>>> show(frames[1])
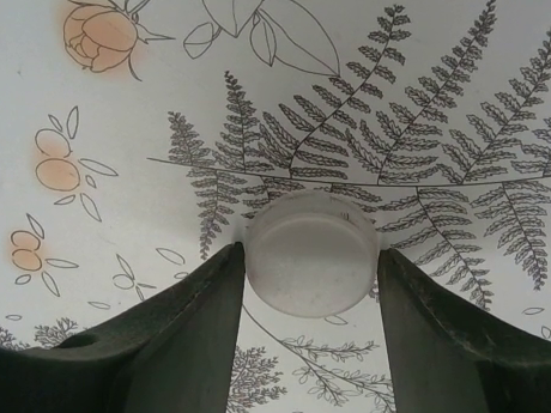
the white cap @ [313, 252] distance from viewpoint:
136 mm
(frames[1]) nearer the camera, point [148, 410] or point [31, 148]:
Point [148, 410]
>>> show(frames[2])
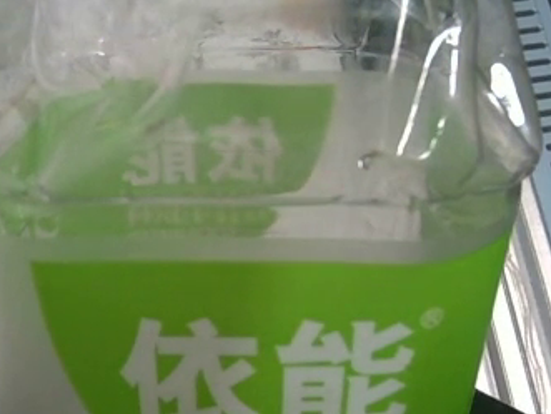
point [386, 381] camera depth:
60 mm
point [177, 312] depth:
55 mm
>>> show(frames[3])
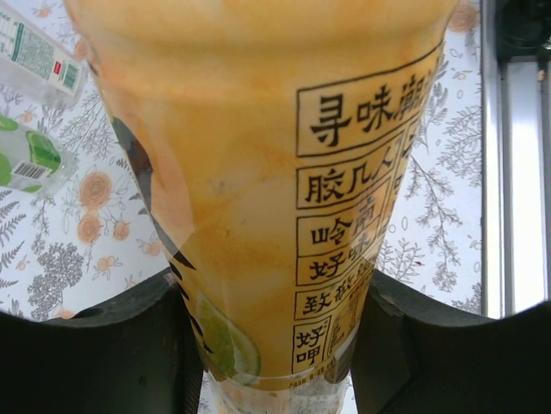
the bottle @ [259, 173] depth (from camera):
44 mm
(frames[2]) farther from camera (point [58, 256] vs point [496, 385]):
Point [496, 385]
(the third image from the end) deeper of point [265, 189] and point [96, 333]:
Point [265, 189]
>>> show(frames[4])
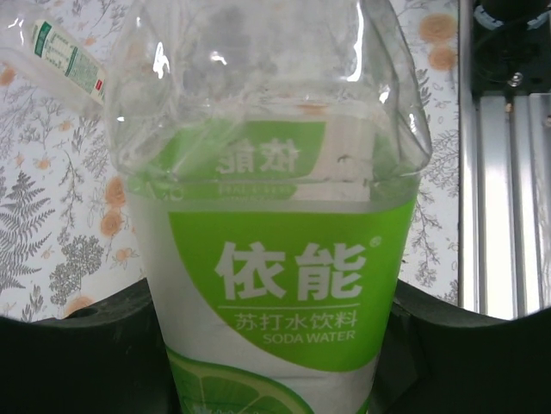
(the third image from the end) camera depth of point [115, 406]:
58 mm
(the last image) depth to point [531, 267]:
287 mm
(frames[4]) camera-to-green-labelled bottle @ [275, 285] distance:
60 mm
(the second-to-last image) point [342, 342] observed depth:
83 mm
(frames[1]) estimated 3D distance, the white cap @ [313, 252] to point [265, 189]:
23 mm
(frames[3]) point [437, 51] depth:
44 mm
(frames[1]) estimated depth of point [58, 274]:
163 mm
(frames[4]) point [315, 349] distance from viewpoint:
67 mm
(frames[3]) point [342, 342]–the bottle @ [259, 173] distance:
57 mm
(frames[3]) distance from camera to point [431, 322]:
62 mm
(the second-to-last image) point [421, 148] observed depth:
290 mm
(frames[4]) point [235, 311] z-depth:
63 mm
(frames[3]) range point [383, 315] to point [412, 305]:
7 mm
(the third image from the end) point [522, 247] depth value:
353 mm
